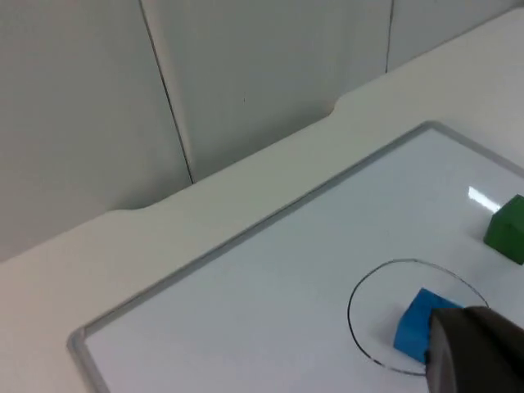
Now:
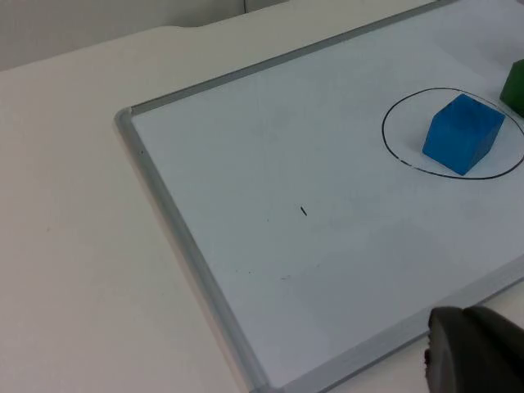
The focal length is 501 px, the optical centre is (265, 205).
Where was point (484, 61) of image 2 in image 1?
[434, 218]
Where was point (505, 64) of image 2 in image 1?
[456, 218]
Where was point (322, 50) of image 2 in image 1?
[274, 222]
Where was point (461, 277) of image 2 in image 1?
out of view
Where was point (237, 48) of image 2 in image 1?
[187, 230]
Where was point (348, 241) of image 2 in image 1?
out of view
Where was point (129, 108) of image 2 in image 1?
[81, 329]
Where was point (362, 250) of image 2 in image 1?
out of view
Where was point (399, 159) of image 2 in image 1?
[372, 358]
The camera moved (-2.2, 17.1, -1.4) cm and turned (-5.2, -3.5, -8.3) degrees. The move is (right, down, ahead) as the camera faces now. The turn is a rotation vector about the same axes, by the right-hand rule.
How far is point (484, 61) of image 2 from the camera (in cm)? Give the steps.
Same point in image 1: (434, 218)
Lens distortion: small
Corrected for the turn = (434, 218) rotated by (5.2, 3.5, 8.3) degrees = (468, 199)
Shift in y = 199 − 61 = 138 px
Pixels from centre = 199 − 205 = -6 px
Depth = (focal length × move down − pixels from centre × move ahead) ÷ shift = (501 × 17.1 − (-6) × (-1.4)) ÷ 138 = (8567.1 − 8.4) ÷ 138 = 8558.7 ÷ 138 = 62.0 cm
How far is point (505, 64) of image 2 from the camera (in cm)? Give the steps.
Same point in image 1: (456, 218)
Lens distortion: small
Corrected for the turn = (456, 218) rotated by (5.2, 3.5, 8.3) degrees = (491, 203)
Shift in y = 203 − 64 = 139 px
Pixels from centre = 203 − 205 = -2 px
Depth = (focal length × move down − pixels from centre × move ahead) ÷ shift = (501 × 17.1 − (-2) × (-1.4)) ÷ 139 = (8567.1 − 2.8) ÷ 139 = 8564.3 ÷ 139 = 61.6 cm
